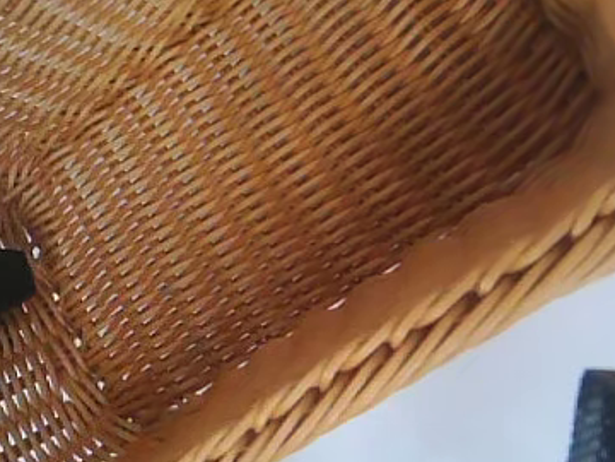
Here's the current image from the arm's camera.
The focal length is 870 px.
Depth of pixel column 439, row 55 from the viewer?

approx. 0.293 m

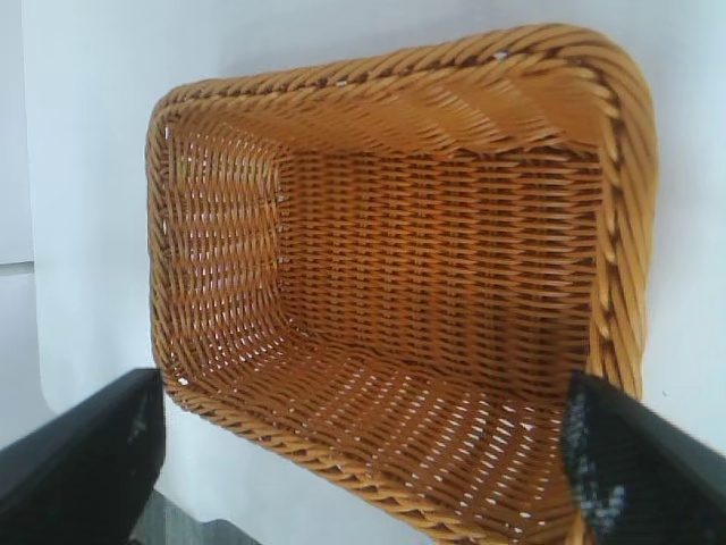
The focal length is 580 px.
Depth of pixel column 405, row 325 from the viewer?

approx. 0.331 m

